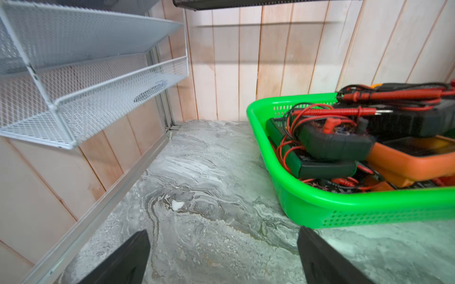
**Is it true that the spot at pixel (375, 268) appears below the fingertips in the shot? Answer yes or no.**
yes

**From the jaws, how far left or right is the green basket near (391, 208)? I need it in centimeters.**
right 14.1 centimeters

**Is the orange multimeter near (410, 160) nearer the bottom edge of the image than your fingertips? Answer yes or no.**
no

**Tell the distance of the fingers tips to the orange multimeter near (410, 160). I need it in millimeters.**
214 millimeters

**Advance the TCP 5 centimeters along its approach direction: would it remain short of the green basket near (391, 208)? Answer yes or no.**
no

